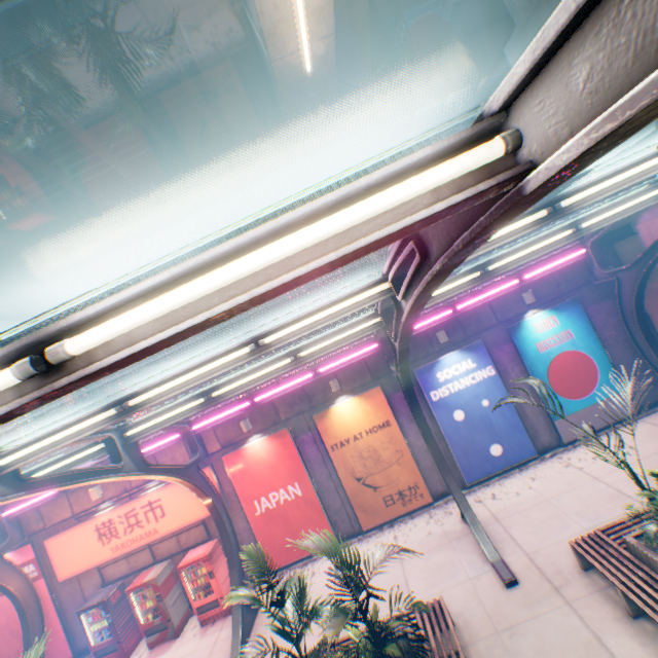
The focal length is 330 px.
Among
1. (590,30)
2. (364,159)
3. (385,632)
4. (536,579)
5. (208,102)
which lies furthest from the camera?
(364,159)

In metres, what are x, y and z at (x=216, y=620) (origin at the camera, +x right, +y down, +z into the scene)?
(-3.65, 9.44, 10.66)

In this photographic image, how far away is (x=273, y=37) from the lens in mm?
6422

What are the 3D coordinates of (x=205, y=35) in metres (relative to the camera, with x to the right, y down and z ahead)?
(-2.76, -6.53, 7.32)

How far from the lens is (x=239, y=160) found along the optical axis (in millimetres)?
11680

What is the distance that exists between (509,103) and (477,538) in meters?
10.2

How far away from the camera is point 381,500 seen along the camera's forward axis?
11.4 m

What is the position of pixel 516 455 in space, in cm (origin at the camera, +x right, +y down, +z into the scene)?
(642, 434, 1125)

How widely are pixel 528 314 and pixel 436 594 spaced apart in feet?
29.5

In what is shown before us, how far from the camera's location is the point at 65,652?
11.8m

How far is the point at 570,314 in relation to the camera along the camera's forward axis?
11.4 meters

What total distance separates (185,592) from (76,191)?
1474 centimetres

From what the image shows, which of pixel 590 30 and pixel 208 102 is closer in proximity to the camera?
pixel 590 30

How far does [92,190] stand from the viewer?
11.9m

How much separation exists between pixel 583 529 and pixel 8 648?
19.4 m

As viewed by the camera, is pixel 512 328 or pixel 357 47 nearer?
pixel 357 47

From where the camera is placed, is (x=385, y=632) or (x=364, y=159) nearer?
(x=385, y=632)

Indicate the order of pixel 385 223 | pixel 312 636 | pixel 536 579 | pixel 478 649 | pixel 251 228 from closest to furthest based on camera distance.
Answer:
1. pixel 385 223
2. pixel 478 649
3. pixel 536 579
4. pixel 312 636
5. pixel 251 228

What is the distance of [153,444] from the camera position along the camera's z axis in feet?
36.5

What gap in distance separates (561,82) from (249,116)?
10175 mm

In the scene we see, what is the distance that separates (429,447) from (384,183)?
10.1 m

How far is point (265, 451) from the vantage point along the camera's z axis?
1173cm

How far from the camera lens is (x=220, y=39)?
7496 millimetres
